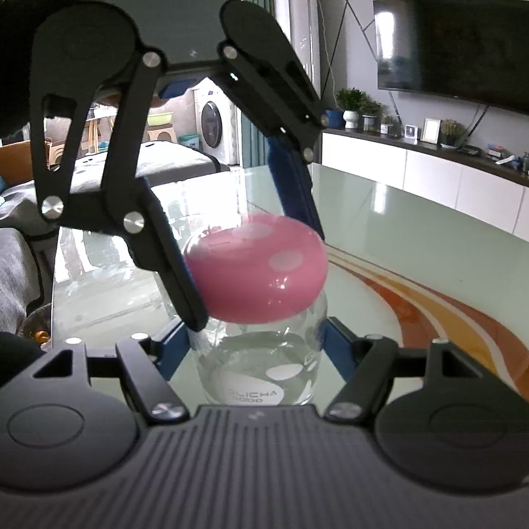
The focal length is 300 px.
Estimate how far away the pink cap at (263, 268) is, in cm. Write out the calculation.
Actual span ~ 4.5 cm
Edge pixels: (198, 289), (324, 249)
Span in pixels = sqrt((324 - 198)**2 + (289 - 249)**2) = 132 px
Depth = focal length * actual span / span in pixels = 300 * 4.5 / 132 = 10.2 cm
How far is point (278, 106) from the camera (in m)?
0.11
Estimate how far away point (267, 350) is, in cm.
10.3
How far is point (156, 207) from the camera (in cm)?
9.3
